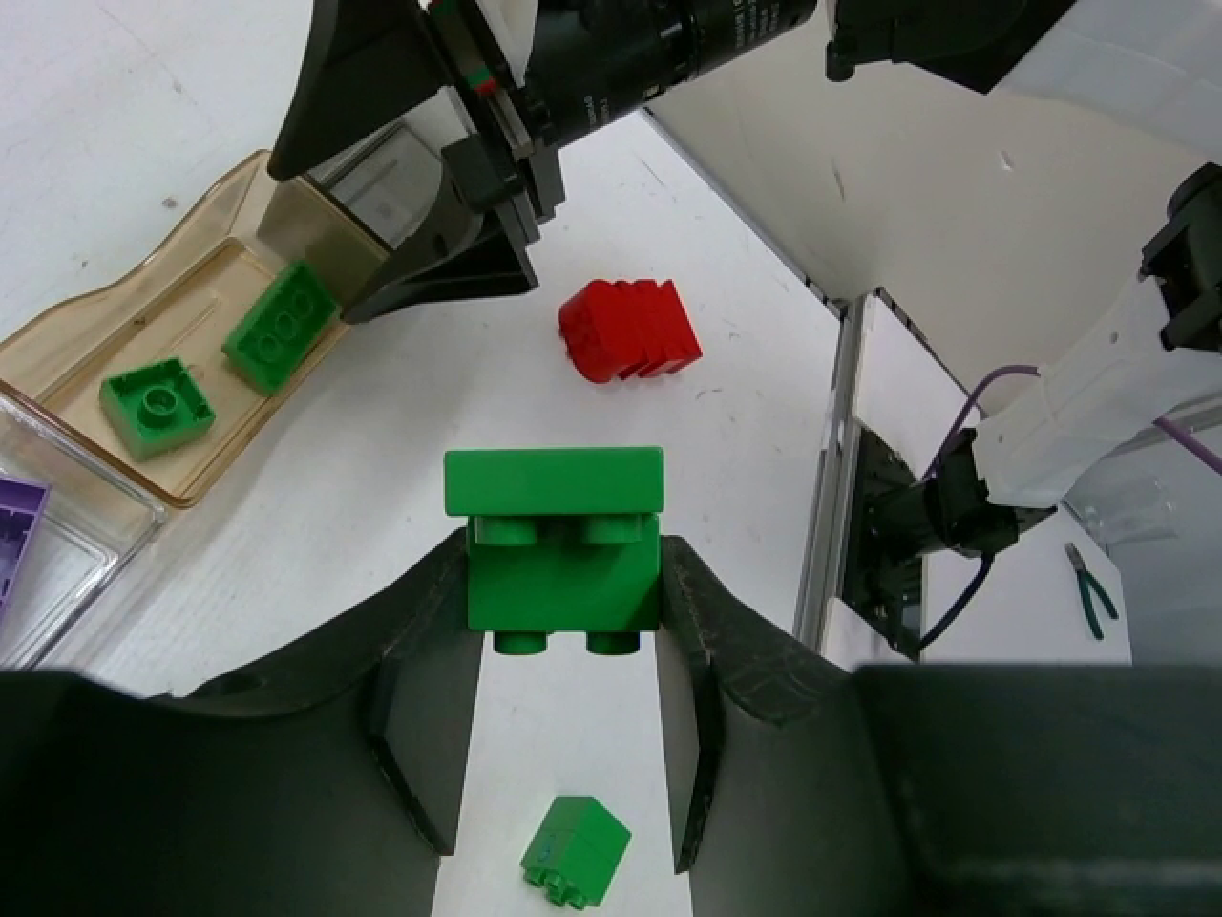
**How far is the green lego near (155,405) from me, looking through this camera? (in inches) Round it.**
Roughly 13 inches.

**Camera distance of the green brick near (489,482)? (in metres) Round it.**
Roughly 0.11 metres.

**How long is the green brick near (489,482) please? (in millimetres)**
Roughly 32 millimetres.

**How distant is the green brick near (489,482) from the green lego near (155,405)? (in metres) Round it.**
Roughly 0.28 metres.

